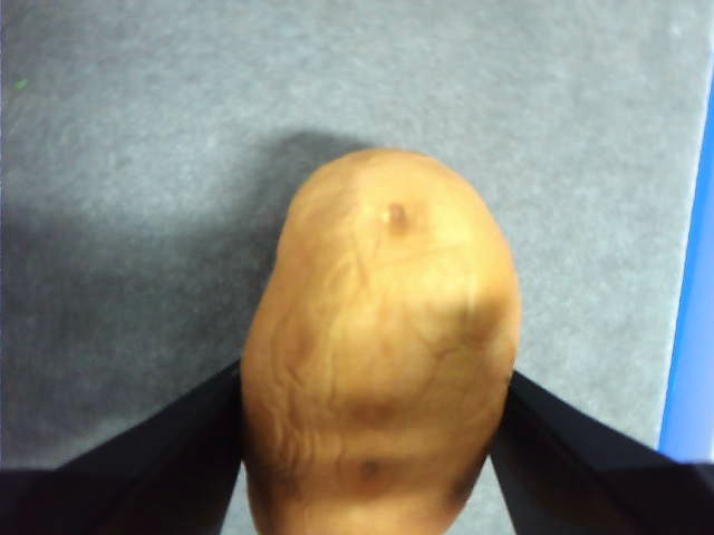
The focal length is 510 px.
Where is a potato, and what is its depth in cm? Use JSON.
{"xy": [378, 334], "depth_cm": 8.2}
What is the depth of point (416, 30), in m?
0.132
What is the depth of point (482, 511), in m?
0.163
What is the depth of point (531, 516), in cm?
10.0
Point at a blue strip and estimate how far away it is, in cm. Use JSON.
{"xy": [690, 302], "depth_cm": 16.7}
